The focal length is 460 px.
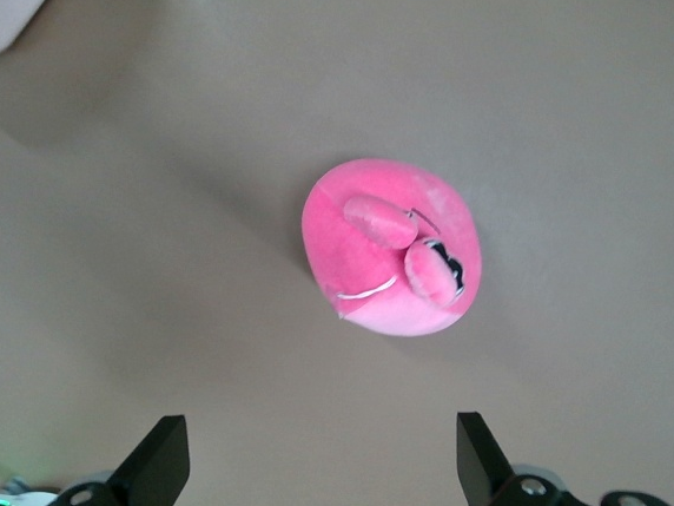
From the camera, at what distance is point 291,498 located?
0.569 metres

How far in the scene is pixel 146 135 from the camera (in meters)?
0.528

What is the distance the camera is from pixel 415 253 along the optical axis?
35.1 cm

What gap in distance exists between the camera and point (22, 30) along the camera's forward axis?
0.519 meters

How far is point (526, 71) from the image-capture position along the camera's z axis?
47.6 centimetres

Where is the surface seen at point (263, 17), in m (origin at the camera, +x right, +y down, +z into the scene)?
(-0.080, -0.257, 0.498)

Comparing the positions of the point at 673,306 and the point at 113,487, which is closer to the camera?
the point at 113,487

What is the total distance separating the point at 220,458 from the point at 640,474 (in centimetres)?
50.6

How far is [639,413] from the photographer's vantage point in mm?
510

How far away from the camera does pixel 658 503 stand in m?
0.093

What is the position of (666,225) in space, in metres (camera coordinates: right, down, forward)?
(0.360, -0.030, 0.481)

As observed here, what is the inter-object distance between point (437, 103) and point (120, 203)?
0.381 meters

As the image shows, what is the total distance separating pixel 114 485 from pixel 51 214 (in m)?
0.532

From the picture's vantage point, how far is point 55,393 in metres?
0.584

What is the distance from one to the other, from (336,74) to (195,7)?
6.80 inches

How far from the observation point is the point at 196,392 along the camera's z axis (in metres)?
0.563

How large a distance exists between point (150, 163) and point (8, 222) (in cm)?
19.4

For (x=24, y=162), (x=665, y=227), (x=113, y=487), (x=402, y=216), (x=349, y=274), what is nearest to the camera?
(x=113, y=487)

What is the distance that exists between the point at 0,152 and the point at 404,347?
1.737 ft

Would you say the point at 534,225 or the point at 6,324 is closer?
the point at 534,225

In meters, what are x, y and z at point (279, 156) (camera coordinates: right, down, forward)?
(-0.064, -0.109, 0.516)

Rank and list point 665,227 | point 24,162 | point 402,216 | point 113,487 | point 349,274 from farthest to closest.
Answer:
point 24,162, point 665,227, point 349,274, point 402,216, point 113,487

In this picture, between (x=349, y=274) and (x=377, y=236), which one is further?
(x=349, y=274)
